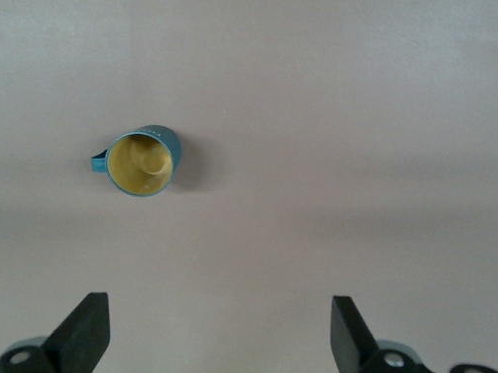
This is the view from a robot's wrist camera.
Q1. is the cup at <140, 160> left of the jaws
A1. yes

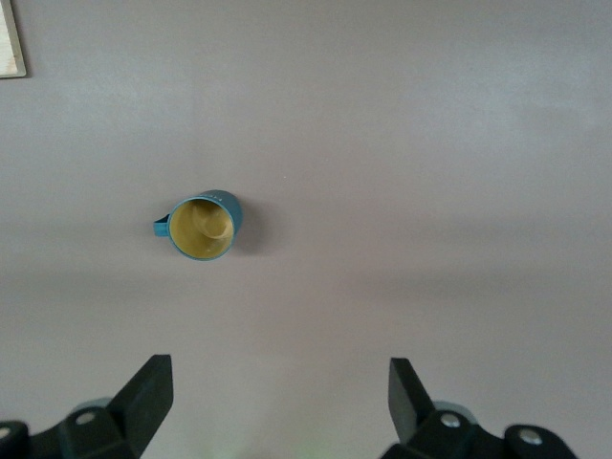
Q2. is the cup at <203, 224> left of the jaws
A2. yes

